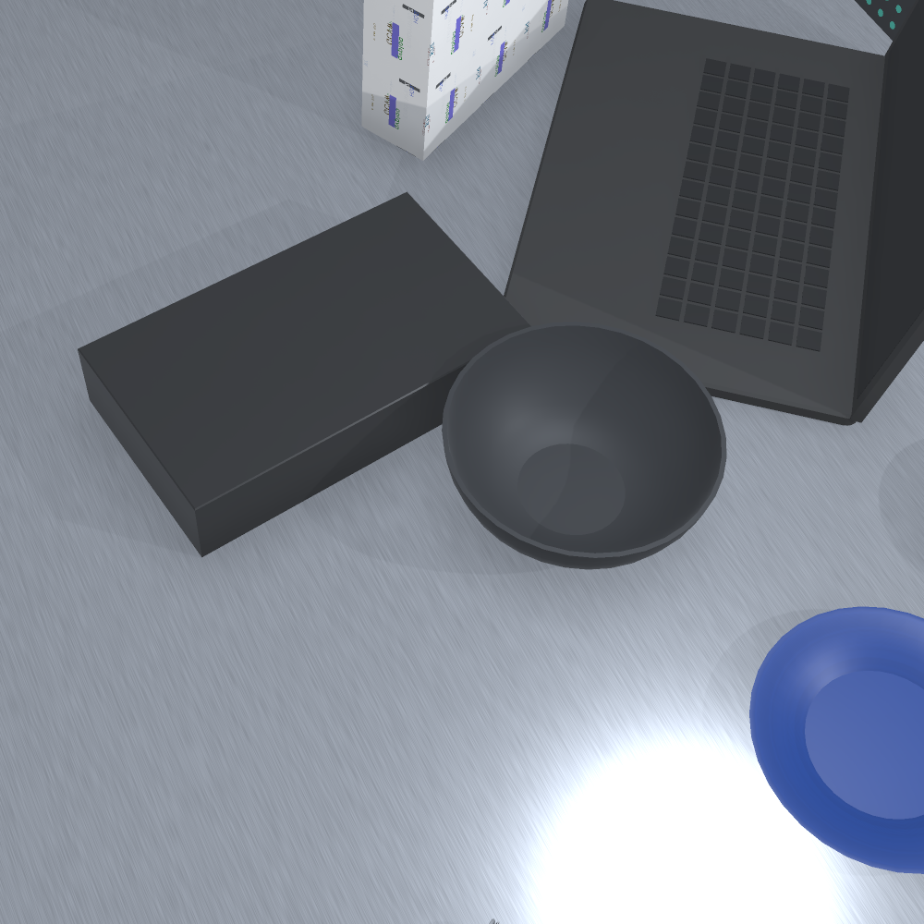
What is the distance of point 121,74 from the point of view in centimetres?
109.4

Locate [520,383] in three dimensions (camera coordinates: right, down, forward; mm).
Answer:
(37, -49, 924)

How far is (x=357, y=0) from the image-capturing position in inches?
45.60

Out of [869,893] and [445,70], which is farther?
[445,70]

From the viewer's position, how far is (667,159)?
3.503ft

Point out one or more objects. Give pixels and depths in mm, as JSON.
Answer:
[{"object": "box", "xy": [296, 369], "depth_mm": 887}]

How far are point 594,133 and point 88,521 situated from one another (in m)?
0.466

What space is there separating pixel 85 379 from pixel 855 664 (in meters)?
0.493

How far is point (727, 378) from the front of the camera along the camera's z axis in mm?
960

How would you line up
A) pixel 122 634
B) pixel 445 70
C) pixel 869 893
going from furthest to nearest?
pixel 445 70, pixel 122 634, pixel 869 893

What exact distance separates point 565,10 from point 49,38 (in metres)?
0.393

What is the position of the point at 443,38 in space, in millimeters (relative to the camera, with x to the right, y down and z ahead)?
(-13, -284, 987)

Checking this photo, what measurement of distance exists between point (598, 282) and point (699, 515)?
22.5cm

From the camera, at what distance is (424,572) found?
0.878m

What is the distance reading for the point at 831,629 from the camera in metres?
0.858

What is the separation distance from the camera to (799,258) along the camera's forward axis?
102.2 centimetres

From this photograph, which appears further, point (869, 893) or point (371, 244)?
point (371, 244)

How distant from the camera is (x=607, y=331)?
2.983ft
